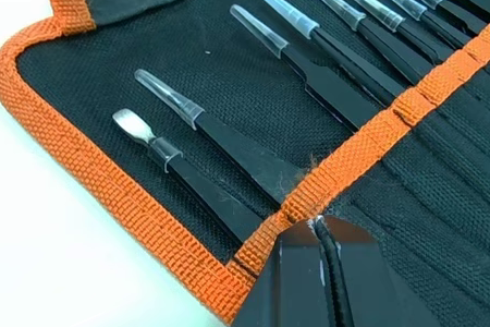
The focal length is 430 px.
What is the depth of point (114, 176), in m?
0.106
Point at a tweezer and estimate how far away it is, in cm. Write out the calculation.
Location: (341, 99)
Edge pixels: (232, 15), (368, 120)
Apparent size = √((368 - 232)² + (120 - 15)²) = 172 px
Physical size ≈ 5.5 cm
Depth = focal length × physical size / apparent size = 430 × 5.5 / 172 = 13.8 cm
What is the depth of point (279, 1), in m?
0.146
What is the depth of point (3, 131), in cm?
11.7
